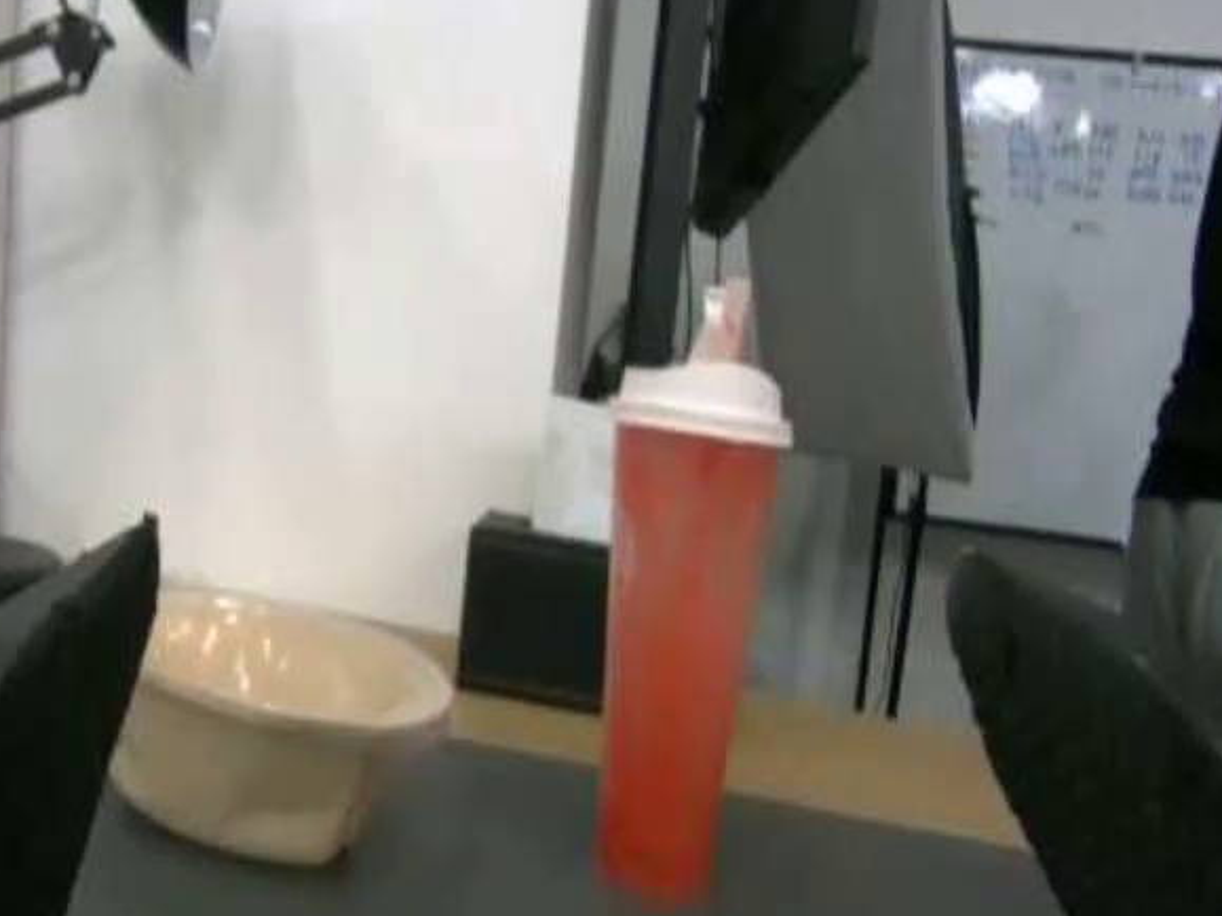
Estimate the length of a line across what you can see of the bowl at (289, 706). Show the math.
Real size ~ 12.9 cm
Endpoints: (248, 858), (317, 608)
Size in the image = sqrt((317 - 248)**2 + (858 - 608)**2) = 259 px
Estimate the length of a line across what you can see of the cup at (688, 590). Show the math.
Real size ~ 6.8 cm
Endpoints: (609, 588), (756, 593)
Size in the image = sqrt((756 - 609)**2 + (593 - 588)**2) = 147 px
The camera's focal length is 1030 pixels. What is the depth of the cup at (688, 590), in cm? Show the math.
Distance from the camera = focal length * real size / size in the image = 1030 * 6.8 / 147 = 47.6 cm
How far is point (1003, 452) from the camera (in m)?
2.624
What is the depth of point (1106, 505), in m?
2.589
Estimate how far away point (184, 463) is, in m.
0.971
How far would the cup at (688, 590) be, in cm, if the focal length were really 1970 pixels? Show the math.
Distance from the camera = focal length * real size / size in the image = 1970 * 6.8 / 147 = 91.1 cm
